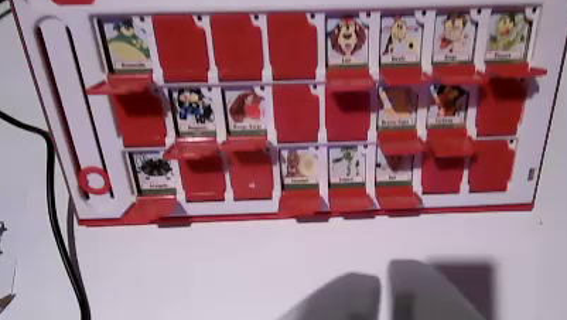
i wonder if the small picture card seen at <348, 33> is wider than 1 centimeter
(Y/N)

Y

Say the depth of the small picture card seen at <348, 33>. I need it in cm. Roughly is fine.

Approximately 28 centimeters.

